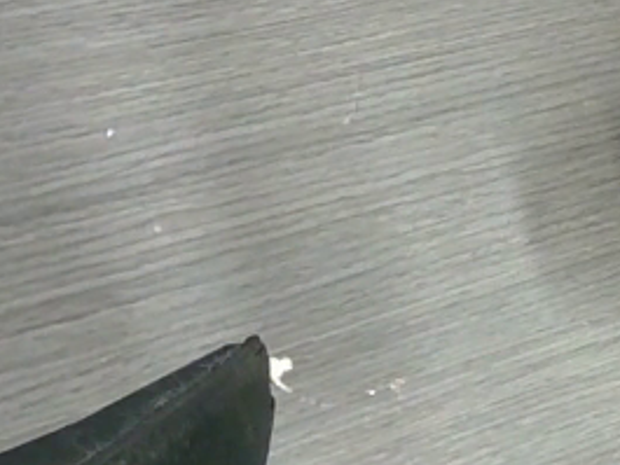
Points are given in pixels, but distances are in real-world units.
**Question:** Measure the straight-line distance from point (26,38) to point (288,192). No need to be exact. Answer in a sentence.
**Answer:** A straight line from point (26,38) to point (288,192) would be 8 cm long.

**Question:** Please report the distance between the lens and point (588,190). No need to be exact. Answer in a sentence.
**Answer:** From where the picture was taken, point (588,190) is about 33 cm away.

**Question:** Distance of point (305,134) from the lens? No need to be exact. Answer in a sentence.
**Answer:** Point (305,134) has a depth from the camera of 32 cm.

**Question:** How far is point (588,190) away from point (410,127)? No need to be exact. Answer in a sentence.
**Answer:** Going straight from point (588,190) to point (410,127) covers 6 cm.

